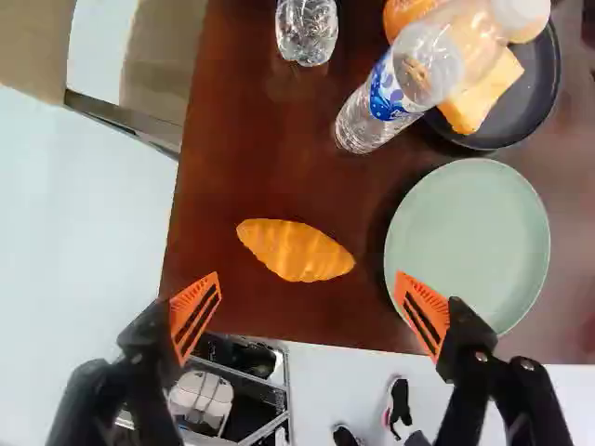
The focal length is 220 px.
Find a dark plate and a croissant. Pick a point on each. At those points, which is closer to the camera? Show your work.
Dark plate: pixel (509, 133), depth ≈ 30.0 cm
Croissant: pixel (295, 252), depth ≈ 23.8 cm
Compare the depths: 23.8 < 30.0
Closer: croissant
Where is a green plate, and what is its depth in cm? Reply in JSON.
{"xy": [468, 246], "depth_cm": 30.8}
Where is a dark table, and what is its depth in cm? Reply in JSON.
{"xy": [307, 320], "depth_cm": 29.3}
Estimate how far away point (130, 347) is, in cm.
10.1
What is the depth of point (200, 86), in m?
0.247
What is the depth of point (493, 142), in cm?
29.4
